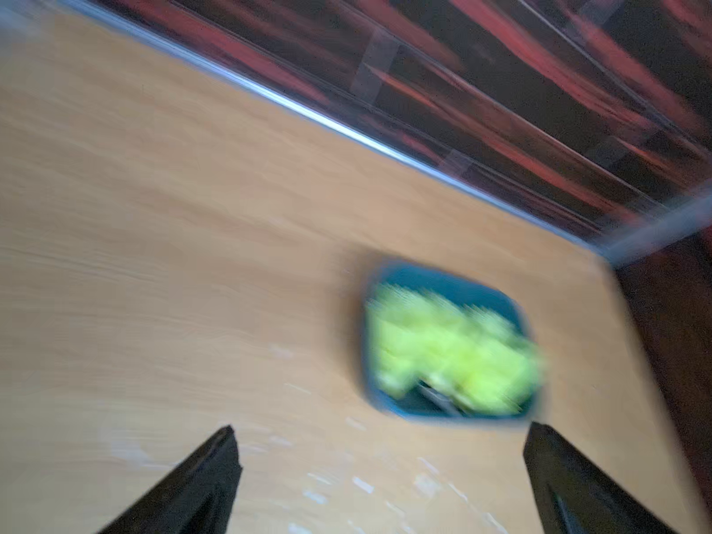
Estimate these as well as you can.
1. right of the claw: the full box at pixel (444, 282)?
Yes.
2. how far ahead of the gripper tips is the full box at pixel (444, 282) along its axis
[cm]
Approximately 29 centimeters.
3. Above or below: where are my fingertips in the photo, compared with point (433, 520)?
Above.
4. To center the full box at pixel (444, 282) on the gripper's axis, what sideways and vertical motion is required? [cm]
9 centimeters to the right, 11 centimeters down.
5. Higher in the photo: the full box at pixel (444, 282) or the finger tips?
The full box at pixel (444, 282).
